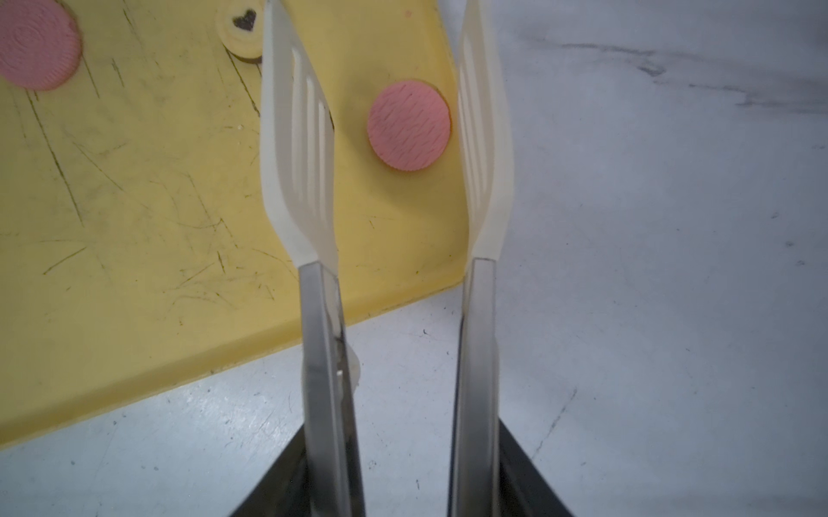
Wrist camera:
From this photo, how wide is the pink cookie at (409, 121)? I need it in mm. 42 mm
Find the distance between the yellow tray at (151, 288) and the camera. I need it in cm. 14.5 cm
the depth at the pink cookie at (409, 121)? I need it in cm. 14.8 cm
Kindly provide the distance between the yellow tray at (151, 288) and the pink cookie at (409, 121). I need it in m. 0.152 m
